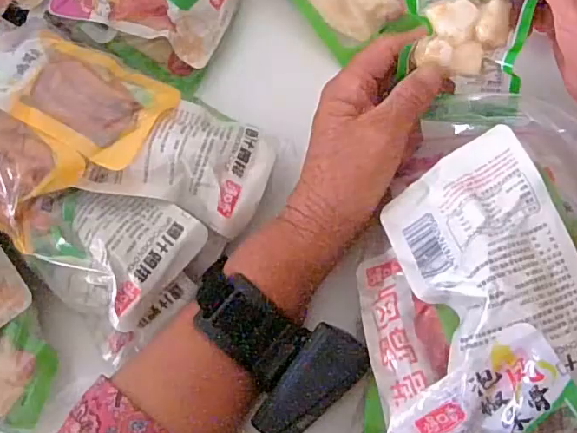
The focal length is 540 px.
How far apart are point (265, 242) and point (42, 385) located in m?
0.173

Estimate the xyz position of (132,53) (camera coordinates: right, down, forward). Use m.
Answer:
(-0.118, -0.118, 0.372)

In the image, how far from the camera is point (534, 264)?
219 millimetres

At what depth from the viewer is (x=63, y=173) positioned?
0.281 metres

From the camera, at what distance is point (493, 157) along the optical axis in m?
0.249

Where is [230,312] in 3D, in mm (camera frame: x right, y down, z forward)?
(-30, 49, 270)

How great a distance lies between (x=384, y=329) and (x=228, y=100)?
202mm

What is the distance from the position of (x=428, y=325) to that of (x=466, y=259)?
4.6 cm

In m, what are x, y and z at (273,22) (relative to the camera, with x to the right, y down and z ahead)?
(-0.015, -0.159, 0.420)

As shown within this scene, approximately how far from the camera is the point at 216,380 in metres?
0.268

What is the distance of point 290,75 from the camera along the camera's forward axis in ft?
1.311

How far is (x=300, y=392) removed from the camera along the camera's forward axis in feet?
0.903

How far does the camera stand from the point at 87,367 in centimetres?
32.4

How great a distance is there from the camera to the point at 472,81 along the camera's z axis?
296 millimetres

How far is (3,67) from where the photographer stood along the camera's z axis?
298mm
